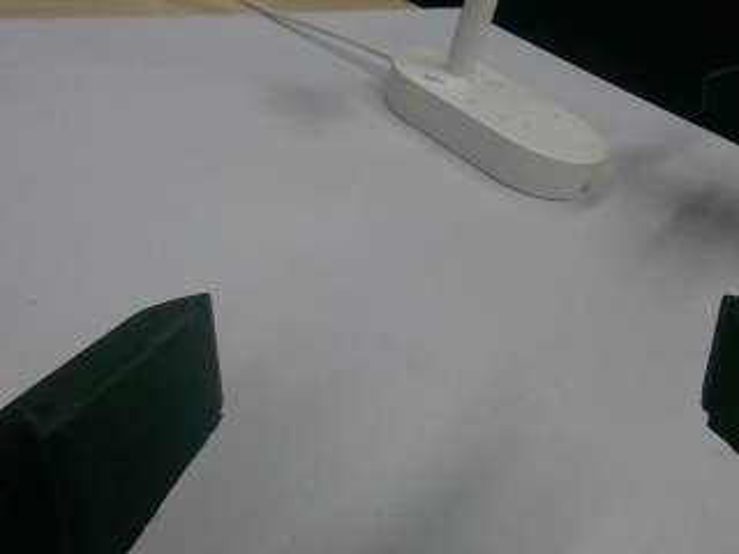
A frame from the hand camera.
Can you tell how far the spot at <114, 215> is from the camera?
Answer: 23.7 centimeters
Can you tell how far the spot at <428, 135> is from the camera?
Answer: 35.4 centimeters
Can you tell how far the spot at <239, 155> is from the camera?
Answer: 29.1 centimeters
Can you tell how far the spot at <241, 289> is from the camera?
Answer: 21.9 centimeters
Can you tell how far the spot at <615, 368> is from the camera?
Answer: 22.5 centimeters
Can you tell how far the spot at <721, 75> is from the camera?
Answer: 31.6 centimeters
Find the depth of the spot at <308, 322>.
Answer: 21.2 centimeters
